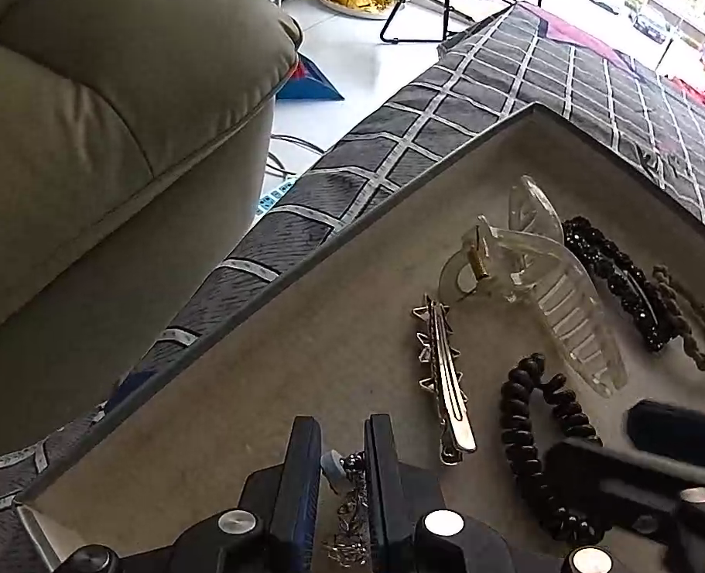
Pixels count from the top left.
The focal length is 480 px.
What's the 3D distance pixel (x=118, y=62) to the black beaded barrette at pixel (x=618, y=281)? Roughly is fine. Estimated: 44 centimeters.
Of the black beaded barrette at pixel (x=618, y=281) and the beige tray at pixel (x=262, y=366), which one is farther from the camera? The black beaded barrette is further away.
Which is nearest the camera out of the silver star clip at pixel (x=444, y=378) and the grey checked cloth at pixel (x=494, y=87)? The silver star clip, by the look of it.
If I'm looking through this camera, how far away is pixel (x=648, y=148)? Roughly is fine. I'd estimate 33 centimeters.
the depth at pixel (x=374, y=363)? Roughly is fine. I'd say 16 centimeters.
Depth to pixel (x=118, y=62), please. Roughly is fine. Somewhere near 38 centimeters.
